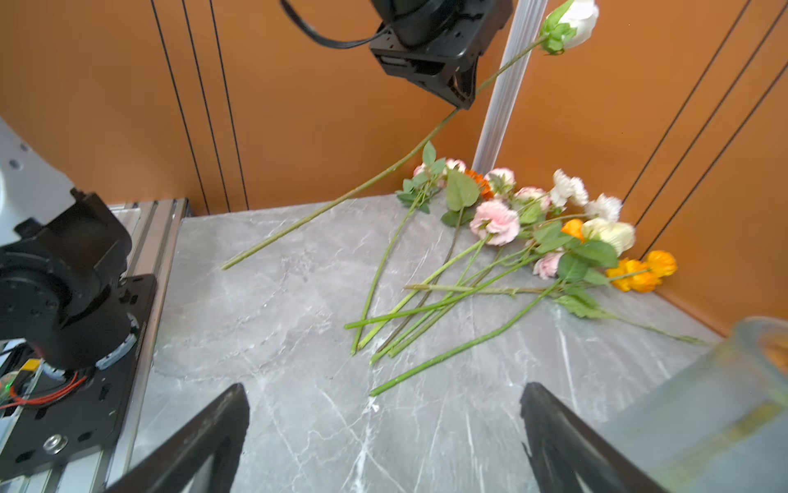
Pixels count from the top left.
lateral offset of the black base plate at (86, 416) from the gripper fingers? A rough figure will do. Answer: Left 249 millimetres
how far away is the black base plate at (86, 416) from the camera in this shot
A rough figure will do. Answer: Around 233 millimetres
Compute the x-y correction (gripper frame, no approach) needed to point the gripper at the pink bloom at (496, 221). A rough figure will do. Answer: Right 193 millimetres / down 98 millimetres
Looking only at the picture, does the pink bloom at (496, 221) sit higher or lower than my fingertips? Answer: Higher
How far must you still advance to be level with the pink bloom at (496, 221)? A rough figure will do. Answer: Around 360 millimetres
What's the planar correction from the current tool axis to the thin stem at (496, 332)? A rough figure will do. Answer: Right 148 millimetres / down 176 millimetres
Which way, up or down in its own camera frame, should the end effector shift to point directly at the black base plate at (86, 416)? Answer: Down
